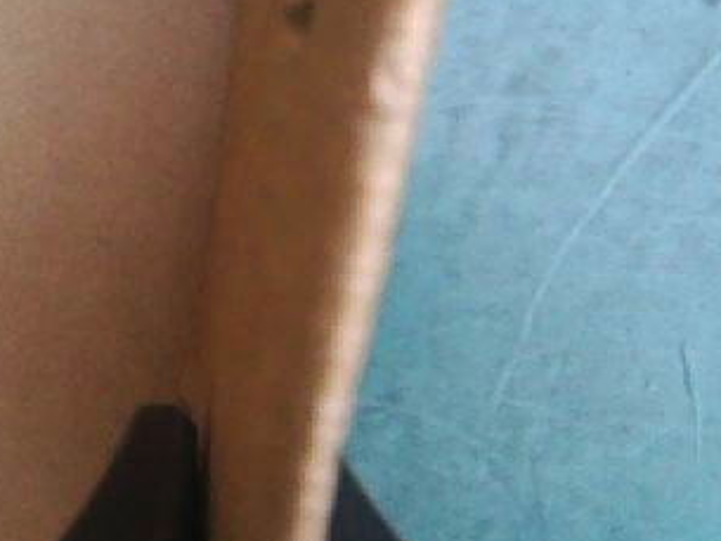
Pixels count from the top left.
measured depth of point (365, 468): 17.7cm
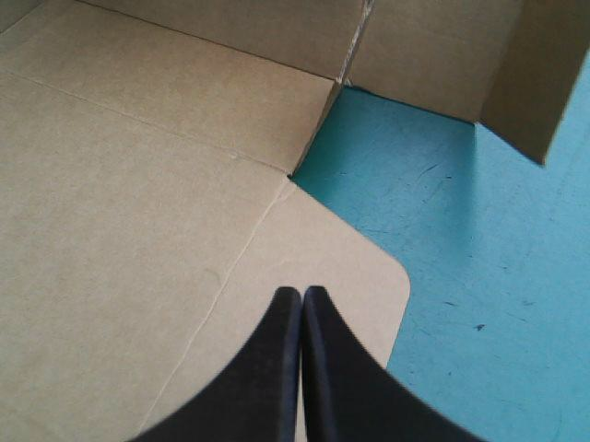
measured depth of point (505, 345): 25.0cm
